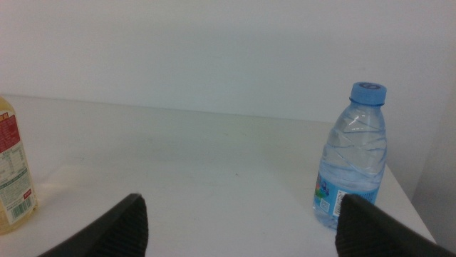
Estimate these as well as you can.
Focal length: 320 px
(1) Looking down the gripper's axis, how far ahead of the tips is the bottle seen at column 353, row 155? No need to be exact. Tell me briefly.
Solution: Roughly 0.19 m ahead of the tips.
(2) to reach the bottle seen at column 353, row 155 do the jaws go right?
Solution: Yep.
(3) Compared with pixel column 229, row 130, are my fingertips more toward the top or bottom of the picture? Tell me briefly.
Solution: The fingertips are nearer the bottom of the picture than pixel column 229, row 130.
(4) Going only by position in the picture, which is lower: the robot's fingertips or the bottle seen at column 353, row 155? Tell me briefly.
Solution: In the picture, the robot's fingertips appear lower than the bottle seen at column 353, row 155.
